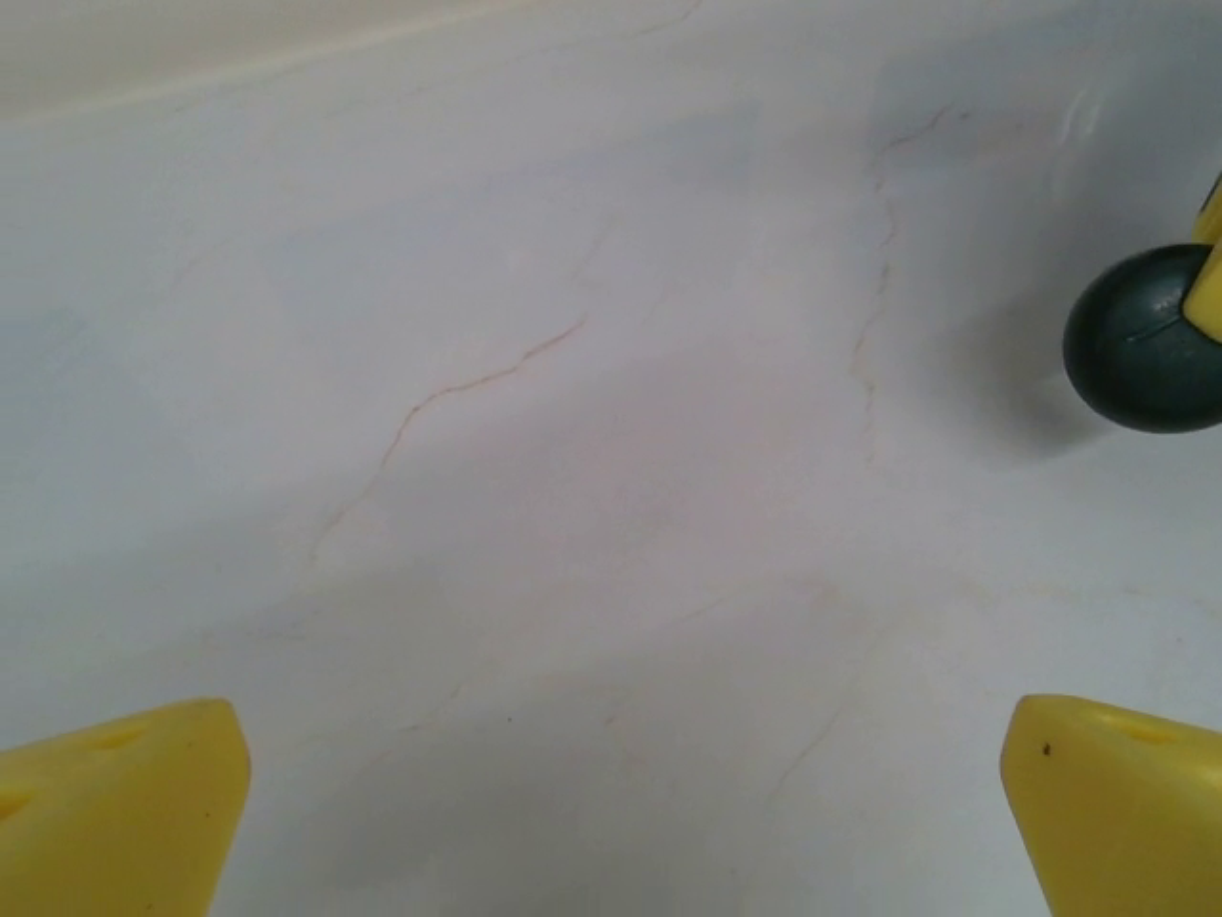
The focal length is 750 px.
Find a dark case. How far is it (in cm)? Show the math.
Position in the image: (1140, 339)
Endpoints: (1131, 257), (1152, 433)
Size in pixels = √((1152 − 1131)² + (433 − 257)²) = 177 px
Real size ≈ 4.7 cm
Depth = focal length × real size / size in pixels = 750 × 4.7 / 177 = 19.9 cm
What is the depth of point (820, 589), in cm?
21.5
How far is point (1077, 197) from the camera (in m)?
0.319
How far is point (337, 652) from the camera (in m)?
0.210
